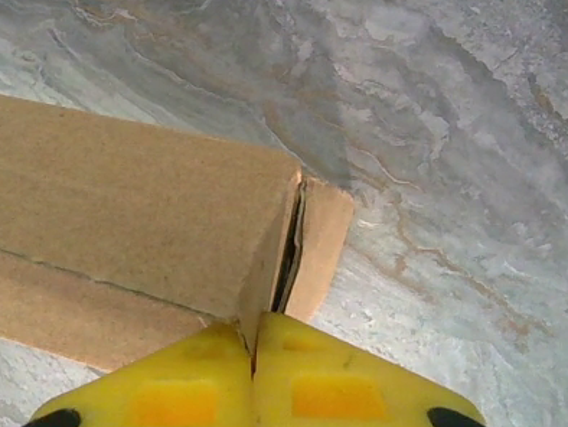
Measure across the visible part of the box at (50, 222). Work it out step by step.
Actual size ≈ 5.0 cm
Opposite edges: (26, 343), (73, 110)
Size in the image = √((73 - 26)² + (343 - 110)²) = 238 px
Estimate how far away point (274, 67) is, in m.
0.239
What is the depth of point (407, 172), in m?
0.227
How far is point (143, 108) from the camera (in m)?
0.256
